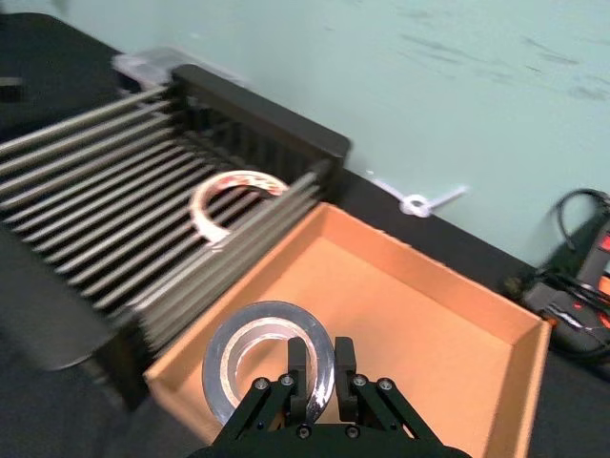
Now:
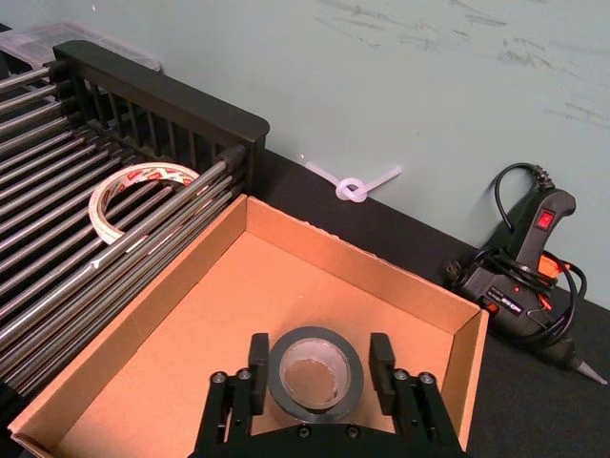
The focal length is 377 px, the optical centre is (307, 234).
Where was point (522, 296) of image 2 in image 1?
[583, 313]
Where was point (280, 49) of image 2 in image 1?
[362, 76]
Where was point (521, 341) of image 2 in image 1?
[580, 355]
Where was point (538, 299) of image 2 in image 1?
[599, 317]
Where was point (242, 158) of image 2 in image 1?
[328, 171]
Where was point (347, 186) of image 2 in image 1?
[412, 202]
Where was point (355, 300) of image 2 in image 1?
[420, 304]
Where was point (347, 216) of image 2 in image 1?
[411, 229]
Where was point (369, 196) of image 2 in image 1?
[432, 212]
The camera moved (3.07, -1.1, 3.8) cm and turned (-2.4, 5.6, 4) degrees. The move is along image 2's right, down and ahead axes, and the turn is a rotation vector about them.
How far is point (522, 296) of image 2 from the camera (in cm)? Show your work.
Same point in image 1: (583, 313)
Lens distortion: small
Without the rotation = (583, 313) rotated by (2.4, -5.6, -4) degrees = (532, 275)
Shift in y = 275 − 296 = -21 px
Pixels from centre = 275 − 234 = 41 px
Depth = (focal length × move down − pixels from centre × move ahead) / shift = (377 × (-1.1) − 41 × 3.8) / (-21) = (-414.7 − 155.8) / (-21) = -570.5 / (-21) = 27.2 cm
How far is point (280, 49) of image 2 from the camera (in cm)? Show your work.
Same point in image 1: (362, 76)
Lens distortion: small
Without the rotation = (362, 76) rotated by (2.4, -5.6, -4) degrees = (314, 56)
Shift in x = 314 − 280 = 34 px
Pixels from centre = 314 − 307 = 7 px
Depth = (focal length × move right − pixels from centre × move ahead) / shift = (377 × 3.07 − 7 × 3.8) / 34 = (1157.39 − 26.6) / 34 = 1130.79 / 34 = 33.3 cm
